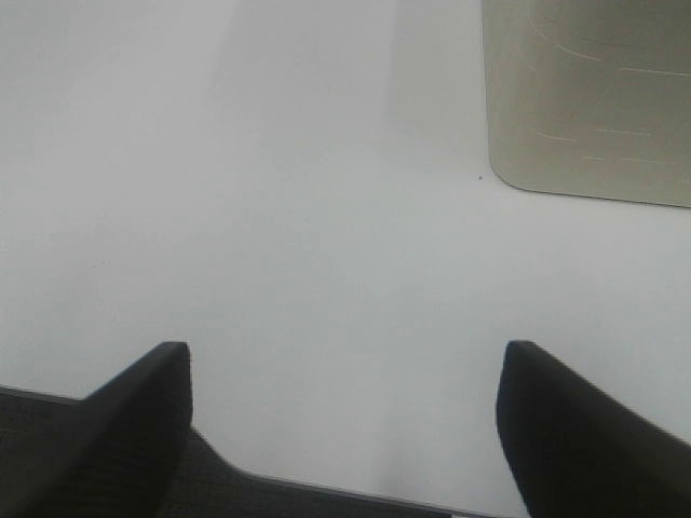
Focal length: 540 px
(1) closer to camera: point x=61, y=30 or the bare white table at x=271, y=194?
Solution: The bare white table at x=271, y=194.
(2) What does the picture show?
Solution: A mostly bare, pale grey-white surface with part of a beige, round-cornered object at the top right and two dark gripper fingers at the bottom.
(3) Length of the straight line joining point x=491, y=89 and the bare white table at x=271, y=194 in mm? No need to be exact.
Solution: 193 millimetres.
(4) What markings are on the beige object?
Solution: Faint, thin light lines
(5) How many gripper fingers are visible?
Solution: Two
